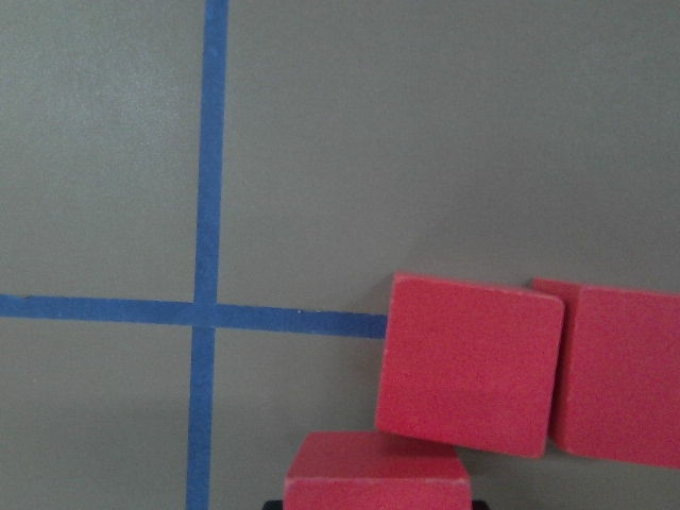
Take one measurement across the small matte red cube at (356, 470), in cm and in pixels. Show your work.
Actual size ≈ 5.1 cm
Endpoints: (289, 470), (464, 470)
Apparent size = 464 - 289 = 175 px
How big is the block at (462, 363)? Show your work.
Actual size ≈ 5.0 cm
Endpoints: (384, 353), (554, 376)
Apparent size = √((554 - 384)² + (376 - 353)²) = 172 px
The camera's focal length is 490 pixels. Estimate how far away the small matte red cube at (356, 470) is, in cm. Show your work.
Distance from the camera = focal length × actual size / apparent size = 490 × 5.1 / 175 = 14.3 cm
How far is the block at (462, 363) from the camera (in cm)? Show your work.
Distance from the camera = focal length × actual size / apparent size = 490 × 5.0 / 172 = 14.2 cm
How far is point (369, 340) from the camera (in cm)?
20.1
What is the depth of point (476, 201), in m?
0.195
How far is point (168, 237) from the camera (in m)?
0.209
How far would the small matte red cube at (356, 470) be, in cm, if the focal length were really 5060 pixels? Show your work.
Distance from the camera = focal length × actual size / apparent size = 5060 × 5.1 / 175 = 147.5 cm
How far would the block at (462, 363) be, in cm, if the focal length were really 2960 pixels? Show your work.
Distance from the camera = focal length × actual size / apparent size = 2960 × 5.0 / 172 = 86.0 cm
